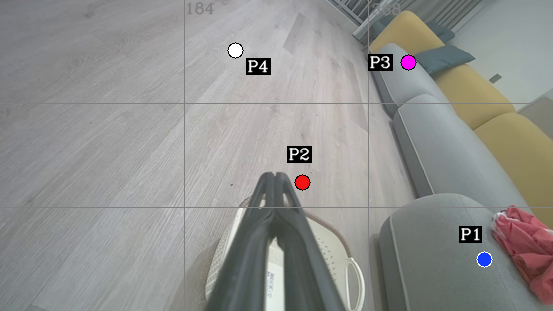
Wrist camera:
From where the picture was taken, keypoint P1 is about 51.2 centimeters away.
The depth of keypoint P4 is 112.2 centimeters.
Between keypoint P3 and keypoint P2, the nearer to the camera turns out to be keypoint P2.
